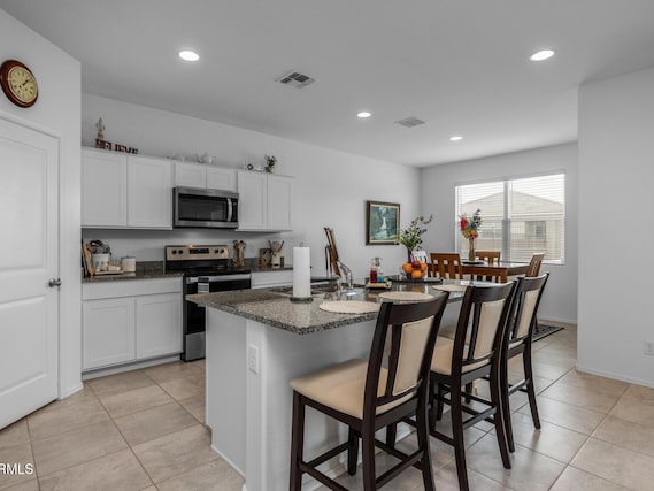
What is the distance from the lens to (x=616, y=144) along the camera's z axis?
3377mm

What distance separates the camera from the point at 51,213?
2.78 meters

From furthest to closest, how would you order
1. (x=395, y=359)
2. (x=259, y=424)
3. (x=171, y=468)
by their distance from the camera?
1. (x=171, y=468)
2. (x=259, y=424)
3. (x=395, y=359)

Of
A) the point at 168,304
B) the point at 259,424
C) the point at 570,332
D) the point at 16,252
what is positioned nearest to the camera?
the point at 259,424

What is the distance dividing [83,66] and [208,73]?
100 cm

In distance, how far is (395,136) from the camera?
5.26 m

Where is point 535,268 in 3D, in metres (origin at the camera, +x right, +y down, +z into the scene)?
(2.68, 0.30, 4.95)

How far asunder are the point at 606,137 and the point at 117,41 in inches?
162

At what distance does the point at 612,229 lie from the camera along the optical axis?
11.2 ft

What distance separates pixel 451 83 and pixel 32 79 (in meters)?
3.35

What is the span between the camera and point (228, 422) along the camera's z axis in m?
2.08

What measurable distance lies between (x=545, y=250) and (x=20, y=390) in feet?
21.4

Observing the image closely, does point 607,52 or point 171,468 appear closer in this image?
point 171,468

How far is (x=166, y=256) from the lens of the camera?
4.09 metres

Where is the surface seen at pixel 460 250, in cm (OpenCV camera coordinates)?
(241, 8, 692)

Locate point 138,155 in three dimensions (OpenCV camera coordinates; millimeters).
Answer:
(-1859, -882, 3699)

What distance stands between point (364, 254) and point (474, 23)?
4.31 meters

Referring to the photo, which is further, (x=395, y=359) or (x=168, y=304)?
(x=168, y=304)

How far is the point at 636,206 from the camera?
129 inches

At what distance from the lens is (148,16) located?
8.04ft

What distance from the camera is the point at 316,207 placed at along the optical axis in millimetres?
5807

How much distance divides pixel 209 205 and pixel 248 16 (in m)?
2.14

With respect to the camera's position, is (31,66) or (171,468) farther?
(31,66)
